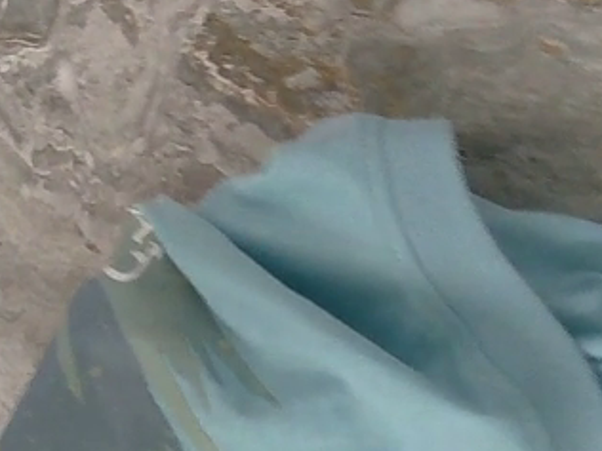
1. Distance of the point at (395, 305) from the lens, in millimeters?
195 mm
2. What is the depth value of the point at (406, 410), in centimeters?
17.6 cm
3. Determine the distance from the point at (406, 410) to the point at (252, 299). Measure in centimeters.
4.8 cm
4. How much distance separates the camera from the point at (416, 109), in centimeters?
26.7 cm
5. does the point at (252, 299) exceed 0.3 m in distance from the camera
Nope
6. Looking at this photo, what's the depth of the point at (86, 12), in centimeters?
37.8 cm
